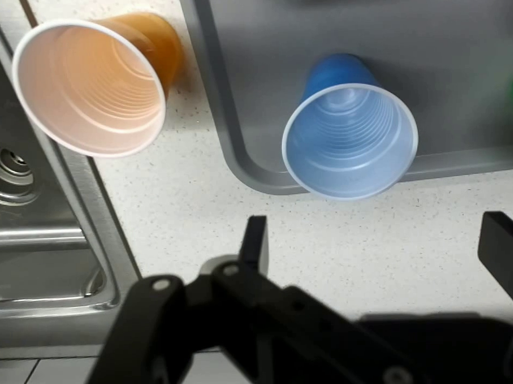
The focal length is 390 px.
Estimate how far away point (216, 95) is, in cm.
35.8
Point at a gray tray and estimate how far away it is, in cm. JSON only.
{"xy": [444, 45], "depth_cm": 34.8}
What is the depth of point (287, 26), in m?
0.338
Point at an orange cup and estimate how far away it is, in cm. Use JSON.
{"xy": [95, 67], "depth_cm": 31.7}
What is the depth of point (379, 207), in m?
0.455
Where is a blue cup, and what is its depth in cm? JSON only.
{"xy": [350, 140], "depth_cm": 34.4}
